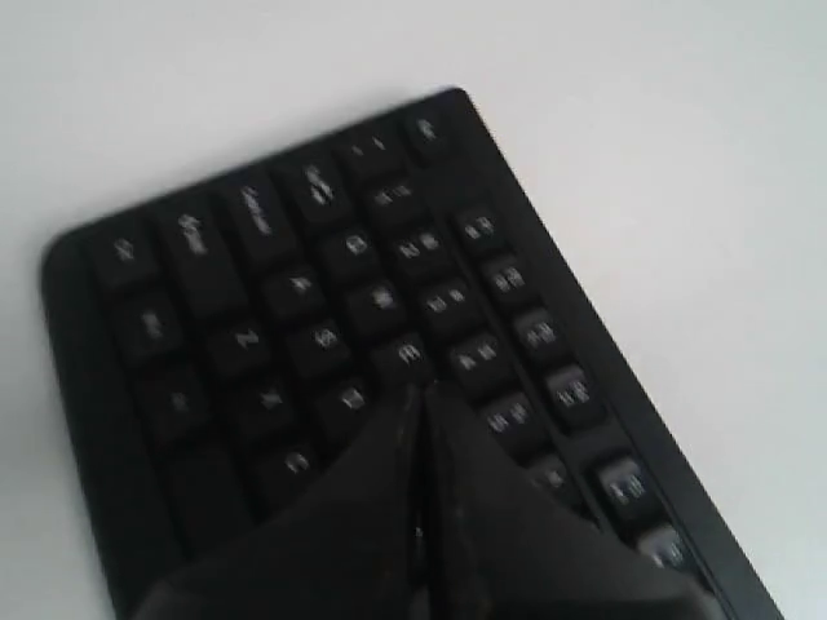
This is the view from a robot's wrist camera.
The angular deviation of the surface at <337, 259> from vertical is 87 degrees.
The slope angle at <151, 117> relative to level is 0 degrees.
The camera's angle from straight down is 18 degrees.
